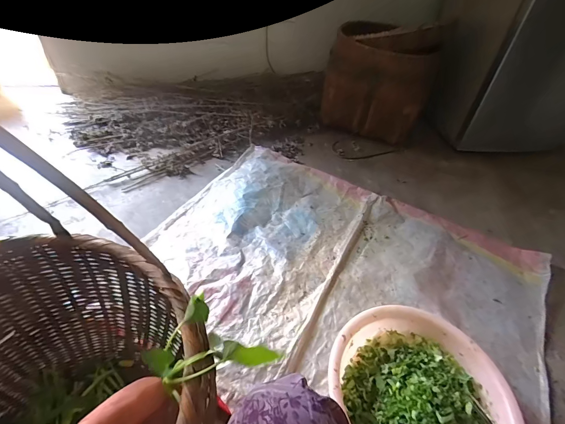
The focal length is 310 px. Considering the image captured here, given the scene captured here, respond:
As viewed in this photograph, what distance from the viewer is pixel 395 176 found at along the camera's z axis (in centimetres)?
128.2

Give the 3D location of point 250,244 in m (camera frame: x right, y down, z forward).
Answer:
(-0.102, 0.103, 0.985)

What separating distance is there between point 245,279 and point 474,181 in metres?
1.11

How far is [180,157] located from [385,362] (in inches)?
39.69

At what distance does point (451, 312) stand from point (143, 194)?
105.9cm

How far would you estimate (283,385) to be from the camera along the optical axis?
30.7cm

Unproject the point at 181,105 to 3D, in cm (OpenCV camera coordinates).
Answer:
(-47.7, -50.2, 146.9)

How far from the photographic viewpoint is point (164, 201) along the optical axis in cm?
111.1

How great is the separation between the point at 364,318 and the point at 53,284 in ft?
2.15

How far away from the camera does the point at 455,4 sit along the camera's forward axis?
1.38m

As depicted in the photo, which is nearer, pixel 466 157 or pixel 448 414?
pixel 448 414

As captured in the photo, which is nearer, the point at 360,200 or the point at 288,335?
the point at 288,335

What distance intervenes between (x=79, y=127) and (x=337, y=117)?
3.756ft

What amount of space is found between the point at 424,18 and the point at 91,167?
5.607 ft

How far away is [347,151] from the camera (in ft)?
4.86

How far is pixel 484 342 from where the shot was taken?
830 millimetres

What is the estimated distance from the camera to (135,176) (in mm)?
1175

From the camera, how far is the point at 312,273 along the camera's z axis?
0.93 metres

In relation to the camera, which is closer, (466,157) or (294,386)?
(294,386)

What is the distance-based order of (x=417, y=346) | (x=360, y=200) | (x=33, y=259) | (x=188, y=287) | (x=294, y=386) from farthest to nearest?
(x=360, y=200) → (x=188, y=287) → (x=417, y=346) → (x=33, y=259) → (x=294, y=386)

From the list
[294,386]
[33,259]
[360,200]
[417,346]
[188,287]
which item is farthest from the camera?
[360,200]

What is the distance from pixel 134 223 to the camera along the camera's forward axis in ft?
3.35

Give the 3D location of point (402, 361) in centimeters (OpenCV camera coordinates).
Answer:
(26.2, 32.7, 68.0)
